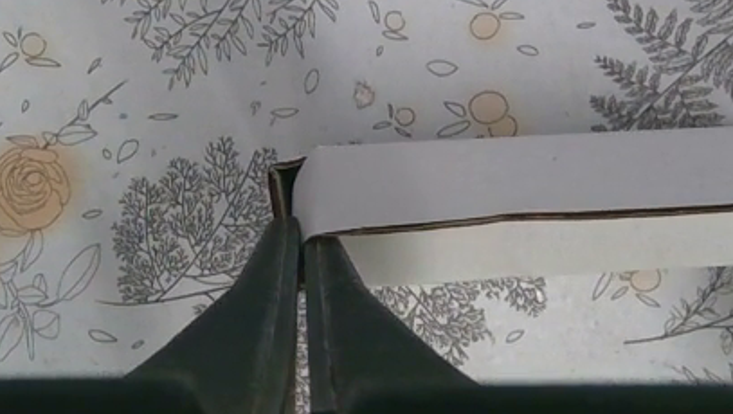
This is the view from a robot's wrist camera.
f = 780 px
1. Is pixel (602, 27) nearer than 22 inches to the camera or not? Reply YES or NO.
YES
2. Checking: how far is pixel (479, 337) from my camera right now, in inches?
9.2
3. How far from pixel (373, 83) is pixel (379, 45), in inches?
0.4
